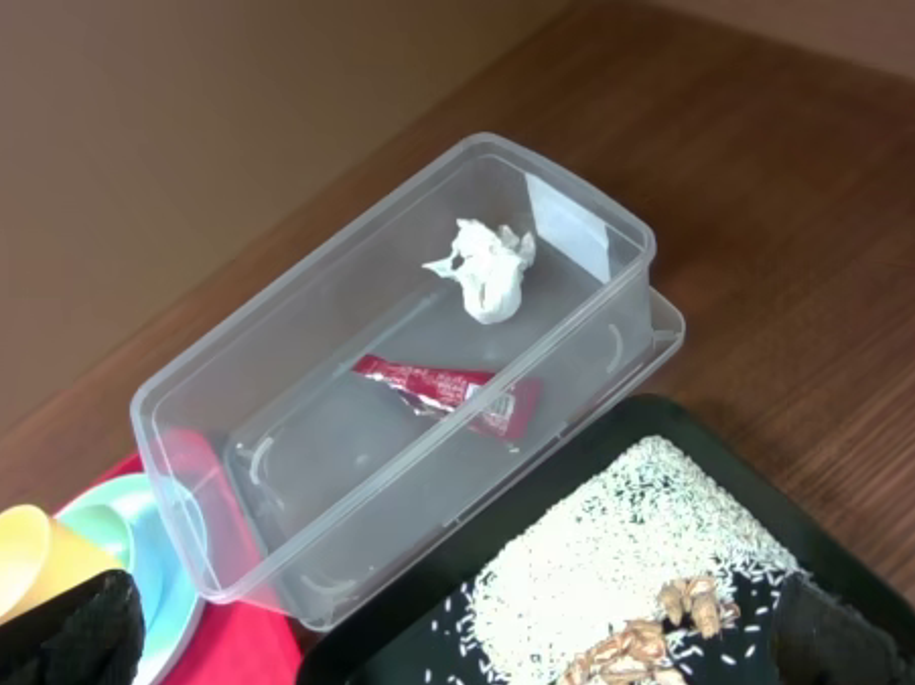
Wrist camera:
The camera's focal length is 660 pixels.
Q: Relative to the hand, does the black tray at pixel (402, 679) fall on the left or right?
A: Easy: left.
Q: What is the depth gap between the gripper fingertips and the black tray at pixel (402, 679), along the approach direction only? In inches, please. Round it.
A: Looks like 8 inches.
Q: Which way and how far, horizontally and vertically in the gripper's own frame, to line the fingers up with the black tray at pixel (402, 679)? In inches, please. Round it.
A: Move 1 inch to the left and 10 inches down.
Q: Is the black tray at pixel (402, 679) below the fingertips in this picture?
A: Yes.
